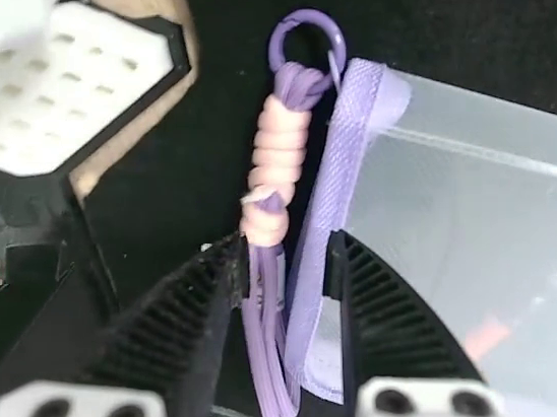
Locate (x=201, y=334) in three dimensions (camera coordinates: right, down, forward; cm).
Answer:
(-1.6, 2.6, 9.8)

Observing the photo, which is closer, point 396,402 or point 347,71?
point 396,402

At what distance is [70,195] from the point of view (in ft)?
0.526

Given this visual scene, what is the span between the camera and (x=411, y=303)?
0.103 m

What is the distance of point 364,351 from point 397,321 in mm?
12

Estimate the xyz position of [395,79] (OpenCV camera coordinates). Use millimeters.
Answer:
(33, -36, 128)

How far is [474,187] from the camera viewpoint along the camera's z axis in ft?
0.514

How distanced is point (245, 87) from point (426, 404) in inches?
3.97

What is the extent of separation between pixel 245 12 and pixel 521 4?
0.078 metres

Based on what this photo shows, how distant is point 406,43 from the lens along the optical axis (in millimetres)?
134

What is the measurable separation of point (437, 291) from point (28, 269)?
5.90 inches

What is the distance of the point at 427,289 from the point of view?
0.583 ft

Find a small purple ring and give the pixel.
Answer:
(307, 38)

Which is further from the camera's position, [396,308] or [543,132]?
[543,132]

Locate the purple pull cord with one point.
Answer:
(265, 356)

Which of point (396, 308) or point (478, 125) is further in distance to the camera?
point (478, 125)

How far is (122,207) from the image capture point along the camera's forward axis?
0.534ft

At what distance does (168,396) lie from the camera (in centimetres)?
8.2

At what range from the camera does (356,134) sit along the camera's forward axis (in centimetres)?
12.9
